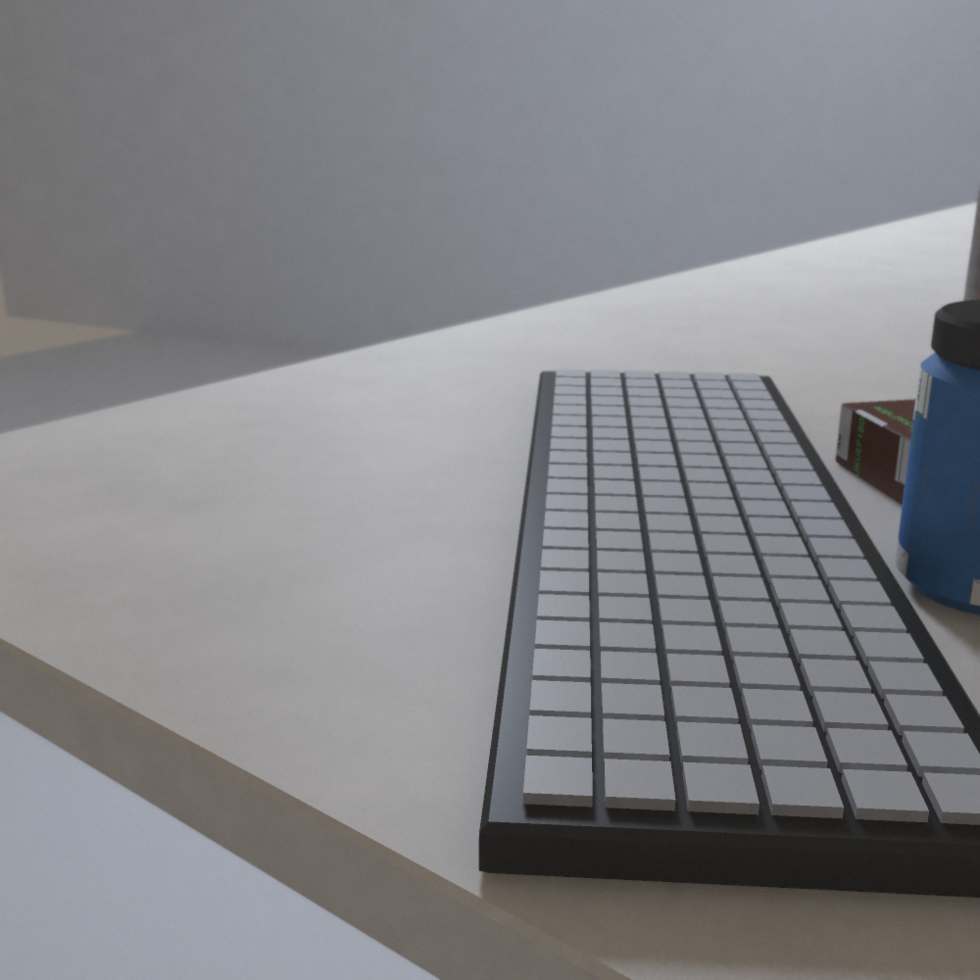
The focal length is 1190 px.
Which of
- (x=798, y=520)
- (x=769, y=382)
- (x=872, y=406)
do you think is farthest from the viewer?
(x=769, y=382)

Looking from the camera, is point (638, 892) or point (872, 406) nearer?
point (638, 892)

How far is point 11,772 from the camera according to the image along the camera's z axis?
195.6 centimetres

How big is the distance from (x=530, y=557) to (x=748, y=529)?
86mm

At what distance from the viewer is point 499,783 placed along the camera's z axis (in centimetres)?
28.4

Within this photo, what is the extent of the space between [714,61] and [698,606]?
12.633 feet

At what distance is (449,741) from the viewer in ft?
1.078

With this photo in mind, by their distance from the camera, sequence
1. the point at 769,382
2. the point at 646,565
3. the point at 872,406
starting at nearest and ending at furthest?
the point at 646,565 → the point at 872,406 → the point at 769,382

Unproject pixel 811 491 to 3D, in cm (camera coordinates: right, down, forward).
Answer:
(12.8, 0.1, 47.4)

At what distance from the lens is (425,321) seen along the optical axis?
15.152ft

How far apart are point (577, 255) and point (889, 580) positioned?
398.1 cm

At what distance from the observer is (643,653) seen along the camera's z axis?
0.342 metres

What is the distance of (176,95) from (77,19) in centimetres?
55.3

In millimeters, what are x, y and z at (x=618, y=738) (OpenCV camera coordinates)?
(32, 62, 298)

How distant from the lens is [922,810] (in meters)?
0.270

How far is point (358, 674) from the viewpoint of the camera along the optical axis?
0.364 meters

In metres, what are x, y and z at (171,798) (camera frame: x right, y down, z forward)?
(-0.090, 0.088, 0.339)

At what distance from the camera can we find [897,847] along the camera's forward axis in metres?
0.264

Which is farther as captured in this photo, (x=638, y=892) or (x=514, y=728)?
(x=514, y=728)

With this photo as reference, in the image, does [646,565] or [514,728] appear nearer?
[514,728]

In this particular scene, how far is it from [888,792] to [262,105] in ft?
15.515

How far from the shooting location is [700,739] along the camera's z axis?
29.8 centimetres

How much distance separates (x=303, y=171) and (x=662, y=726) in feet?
15.078
